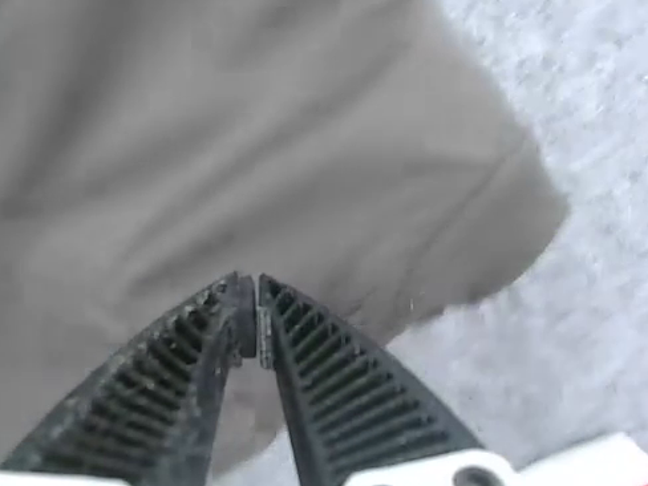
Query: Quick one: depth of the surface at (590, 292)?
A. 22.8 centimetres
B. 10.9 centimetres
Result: A
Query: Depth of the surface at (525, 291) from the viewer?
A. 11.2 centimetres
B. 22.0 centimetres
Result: B
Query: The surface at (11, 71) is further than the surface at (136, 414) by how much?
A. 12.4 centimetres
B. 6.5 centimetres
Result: B
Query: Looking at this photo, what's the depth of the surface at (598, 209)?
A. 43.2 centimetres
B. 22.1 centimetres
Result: B
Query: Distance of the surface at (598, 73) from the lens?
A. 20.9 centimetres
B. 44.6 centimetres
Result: A
